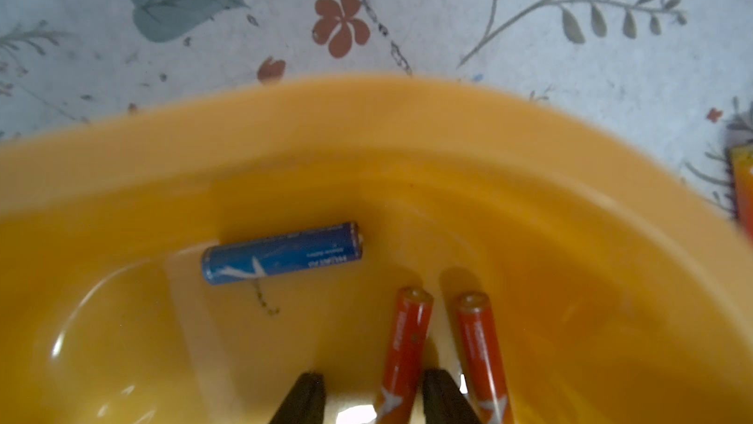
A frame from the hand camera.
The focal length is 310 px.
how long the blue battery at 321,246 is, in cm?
Around 4.2 centimetres long.
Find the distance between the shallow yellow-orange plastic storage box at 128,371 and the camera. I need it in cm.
9.1 centimetres or so.
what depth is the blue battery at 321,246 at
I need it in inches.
Looks like 3.2 inches.
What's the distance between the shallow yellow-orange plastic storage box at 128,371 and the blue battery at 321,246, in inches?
About 2.7 inches apart.
